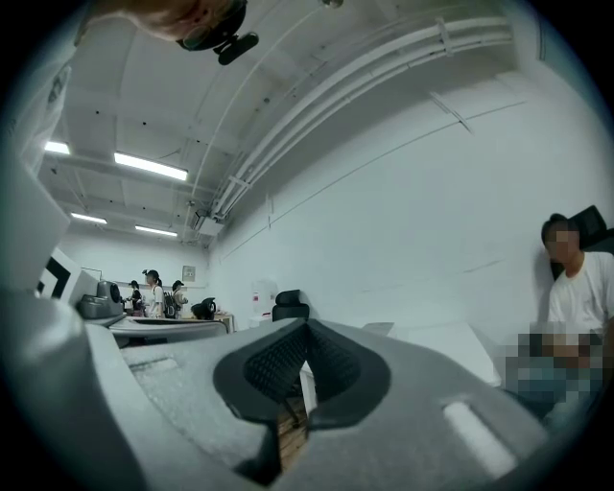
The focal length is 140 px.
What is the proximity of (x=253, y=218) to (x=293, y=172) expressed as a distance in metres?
1.185

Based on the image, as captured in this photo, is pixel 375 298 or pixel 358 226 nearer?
pixel 375 298

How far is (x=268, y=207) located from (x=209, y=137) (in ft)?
5.911

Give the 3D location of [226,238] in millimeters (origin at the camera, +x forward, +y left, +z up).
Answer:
(3737, 2260, 200)

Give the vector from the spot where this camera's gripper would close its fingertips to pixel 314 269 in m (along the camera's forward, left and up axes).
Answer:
(1.356, -0.071, -0.197)

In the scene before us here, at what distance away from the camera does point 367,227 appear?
1.157m

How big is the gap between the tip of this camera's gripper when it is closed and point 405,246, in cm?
108.5

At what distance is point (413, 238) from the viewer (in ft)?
2.954

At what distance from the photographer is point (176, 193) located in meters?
2.796

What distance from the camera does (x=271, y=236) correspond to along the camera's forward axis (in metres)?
2.143

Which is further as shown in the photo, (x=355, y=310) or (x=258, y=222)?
(x=258, y=222)

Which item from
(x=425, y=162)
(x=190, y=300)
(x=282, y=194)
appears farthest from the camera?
(x=190, y=300)

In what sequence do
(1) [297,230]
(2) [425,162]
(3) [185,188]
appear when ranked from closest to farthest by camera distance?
1. (2) [425,162]
2. (1) [297,230]
3. (3) [185,188]

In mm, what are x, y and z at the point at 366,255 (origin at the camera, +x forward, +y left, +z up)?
(1122, -477, -82)

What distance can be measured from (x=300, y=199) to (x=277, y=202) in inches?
21.23

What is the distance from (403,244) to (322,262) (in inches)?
29.09

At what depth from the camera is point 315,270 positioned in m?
1.455

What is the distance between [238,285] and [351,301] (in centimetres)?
237.7

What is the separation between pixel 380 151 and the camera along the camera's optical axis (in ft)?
3.813

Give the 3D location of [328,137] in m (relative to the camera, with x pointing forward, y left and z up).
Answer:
(1.688, -0.279, 1.461)

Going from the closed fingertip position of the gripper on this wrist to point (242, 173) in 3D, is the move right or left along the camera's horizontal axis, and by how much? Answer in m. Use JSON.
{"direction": "left", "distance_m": 0.962}

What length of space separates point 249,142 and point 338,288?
2426 mm

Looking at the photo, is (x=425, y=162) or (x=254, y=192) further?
(x=254, y=192)

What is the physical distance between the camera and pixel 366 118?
132.0 centimetres

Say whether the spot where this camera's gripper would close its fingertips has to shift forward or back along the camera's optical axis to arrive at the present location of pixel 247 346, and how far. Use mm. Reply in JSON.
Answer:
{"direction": "back", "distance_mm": 48}

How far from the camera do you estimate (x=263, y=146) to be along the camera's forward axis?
1.542m

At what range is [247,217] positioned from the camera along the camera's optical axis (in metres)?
2.901
